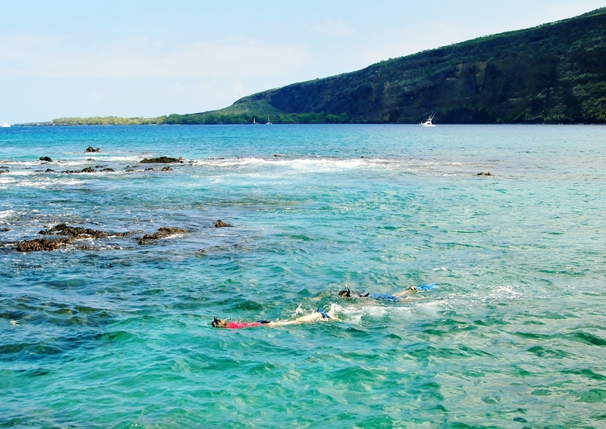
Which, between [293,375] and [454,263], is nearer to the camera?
[293,375]

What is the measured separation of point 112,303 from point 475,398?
867 cm

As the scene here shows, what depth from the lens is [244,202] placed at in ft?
96.7

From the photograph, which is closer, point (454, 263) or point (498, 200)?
point (454, 263)

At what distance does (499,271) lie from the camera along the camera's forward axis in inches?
648

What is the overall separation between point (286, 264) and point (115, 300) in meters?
5.27

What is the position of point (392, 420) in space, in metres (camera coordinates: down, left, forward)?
(3.22, -1.41, 9.09)

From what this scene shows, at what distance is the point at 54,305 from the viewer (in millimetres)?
13750

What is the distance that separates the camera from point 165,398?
9.69 metres

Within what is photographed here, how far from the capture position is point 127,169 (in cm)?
4566

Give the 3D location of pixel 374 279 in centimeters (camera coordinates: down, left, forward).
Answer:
(177, -197, 1593)

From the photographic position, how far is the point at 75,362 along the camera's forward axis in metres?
10.9

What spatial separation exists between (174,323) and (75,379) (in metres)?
2.90

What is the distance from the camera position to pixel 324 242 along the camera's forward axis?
2028 centimetres

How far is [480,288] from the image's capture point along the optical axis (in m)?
15.1

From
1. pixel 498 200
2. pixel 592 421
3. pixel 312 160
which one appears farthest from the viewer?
pixel 312 160

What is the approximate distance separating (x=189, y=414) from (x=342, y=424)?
242 centimetres

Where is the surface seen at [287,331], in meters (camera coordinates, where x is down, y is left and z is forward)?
(2.50, 0.34, 12.48)

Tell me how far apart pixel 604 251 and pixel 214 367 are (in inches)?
541

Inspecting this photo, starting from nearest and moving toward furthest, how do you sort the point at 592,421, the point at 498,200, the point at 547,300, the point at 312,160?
1. the point at 592,421
2. the point at 547,300
3. the point at 498,200
4. the point at 312,160

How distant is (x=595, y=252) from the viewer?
18375 mm

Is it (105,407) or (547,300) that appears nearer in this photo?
(105,407)

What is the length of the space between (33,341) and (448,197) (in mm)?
23124
